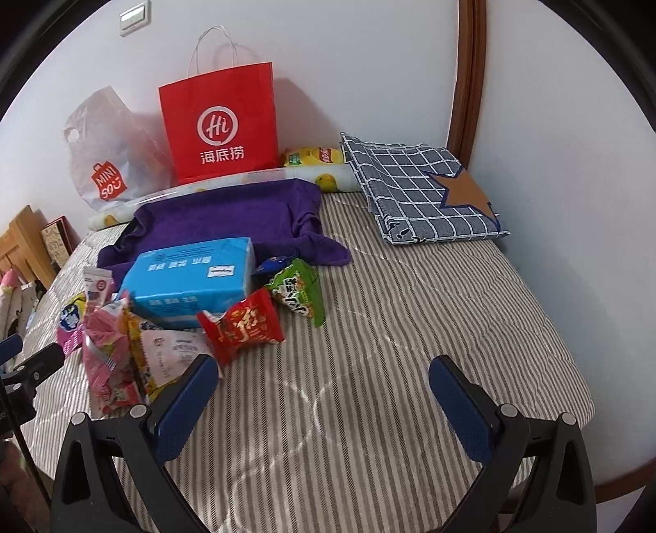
If I'm looking through this camera, how far away is pixel [151, 174] in centimetres? Round it. Digits only. 42
If I'm looking through this camera, how far away is pixel [219, 364] in centimetres? Round it. Digits only. 21
If I'm looking through this camera, how far away is pixel [319, 308] in centimetres? Round it. Digits only. 25
If I'm looking through this camera, how far away is pixel [471, 169] in centimetres? Round it. Digits only. 54
If I'm looking through this camera, how far away is pixel [226, 187] in centimetres? Round it. Digits only. 42
If I'm looking through this camera, how far away is pixel [373, 383] in centimetres? Round it. Digits only. 21
